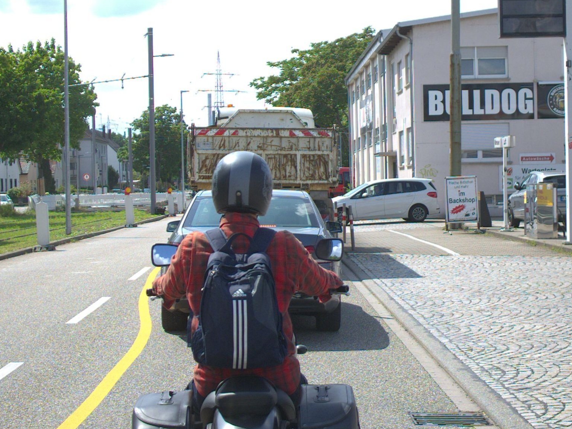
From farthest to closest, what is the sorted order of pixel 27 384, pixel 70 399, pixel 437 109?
pixel 437 109 > pixel 27 384 > pixel 70 399

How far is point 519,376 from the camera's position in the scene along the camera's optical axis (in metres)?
9.99

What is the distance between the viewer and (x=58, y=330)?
530 inches

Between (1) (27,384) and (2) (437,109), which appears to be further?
(2) (437,109)

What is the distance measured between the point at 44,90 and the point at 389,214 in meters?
35.0

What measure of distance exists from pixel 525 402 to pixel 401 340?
12.8ft

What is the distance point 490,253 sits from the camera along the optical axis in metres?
25.3

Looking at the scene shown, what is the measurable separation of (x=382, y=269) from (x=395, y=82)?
41.5 meters

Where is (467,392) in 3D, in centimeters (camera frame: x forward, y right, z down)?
(972, 137, 133)

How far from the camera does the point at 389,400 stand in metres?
9.30

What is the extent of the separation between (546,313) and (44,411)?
7.17m

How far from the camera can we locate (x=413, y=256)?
25.3m

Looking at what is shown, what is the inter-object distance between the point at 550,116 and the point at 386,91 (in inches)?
759

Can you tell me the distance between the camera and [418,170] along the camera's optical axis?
52.9 m

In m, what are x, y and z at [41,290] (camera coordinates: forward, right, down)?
(18.67, -3.55, 1.10)

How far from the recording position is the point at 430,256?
82.7 ft

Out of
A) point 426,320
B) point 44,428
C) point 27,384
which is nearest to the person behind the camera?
point 44,428

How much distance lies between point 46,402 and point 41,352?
2.69 metres

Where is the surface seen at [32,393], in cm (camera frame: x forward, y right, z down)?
(940, -185, 130)

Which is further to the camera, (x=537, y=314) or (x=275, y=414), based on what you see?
(x=537, y=314)

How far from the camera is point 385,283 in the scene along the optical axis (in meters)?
19.3

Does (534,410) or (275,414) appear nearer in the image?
(275,414)

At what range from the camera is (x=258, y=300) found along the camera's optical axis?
181 inches
